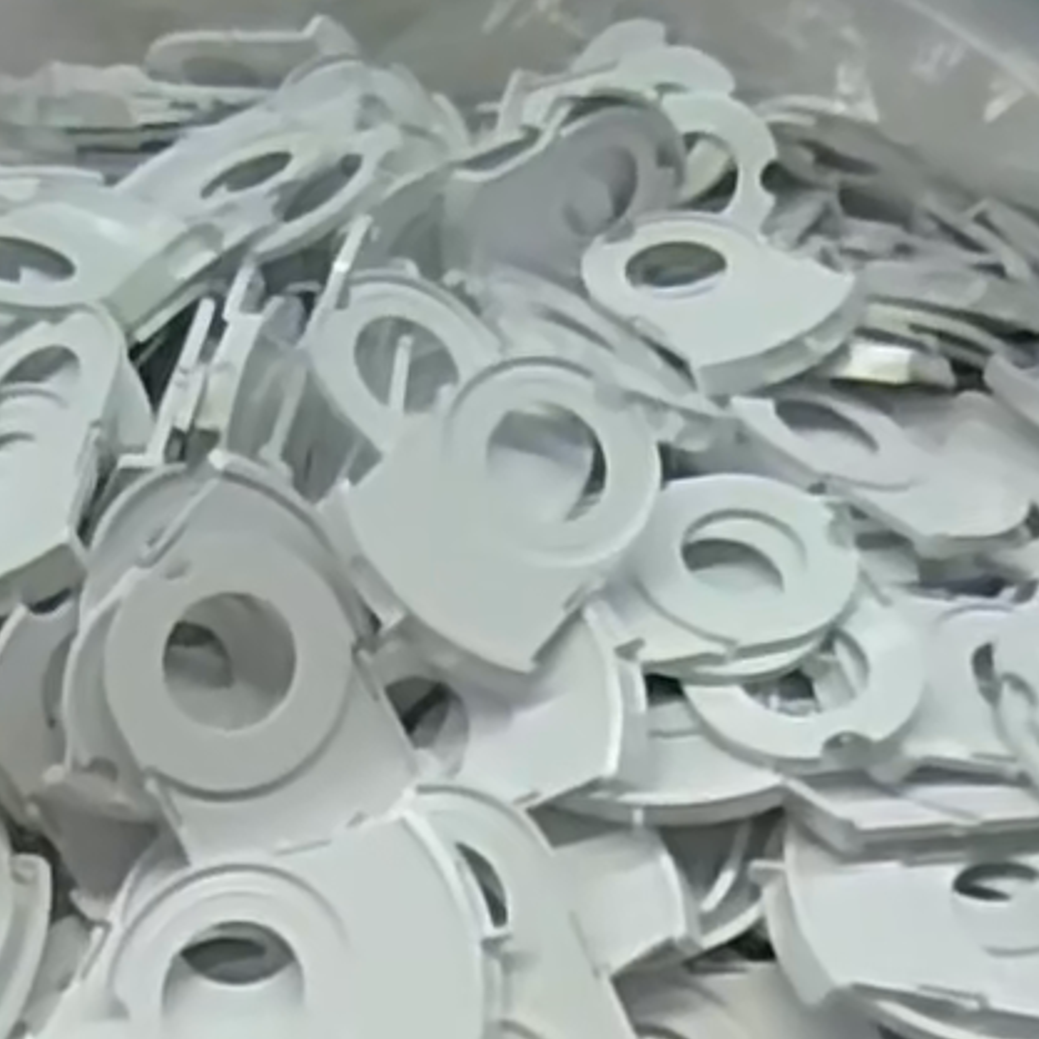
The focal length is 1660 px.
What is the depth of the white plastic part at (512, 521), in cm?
38.5
